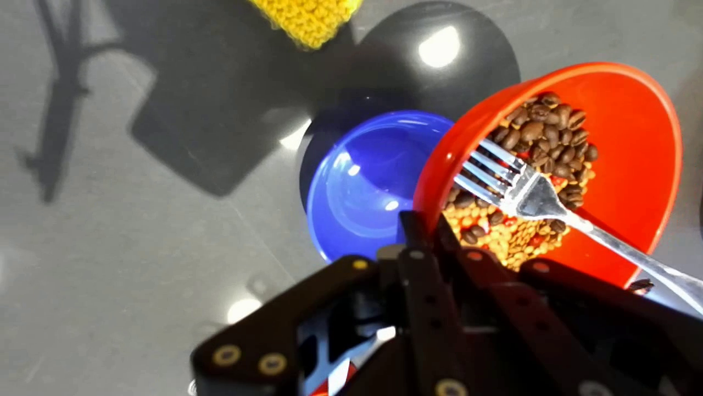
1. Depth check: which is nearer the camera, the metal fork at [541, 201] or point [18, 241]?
the metal fork at [541, 201]
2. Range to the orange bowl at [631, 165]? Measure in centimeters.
20.0 cm
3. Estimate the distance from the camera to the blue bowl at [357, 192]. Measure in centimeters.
33.1 cm
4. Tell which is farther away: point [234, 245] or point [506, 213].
point [234, 245]
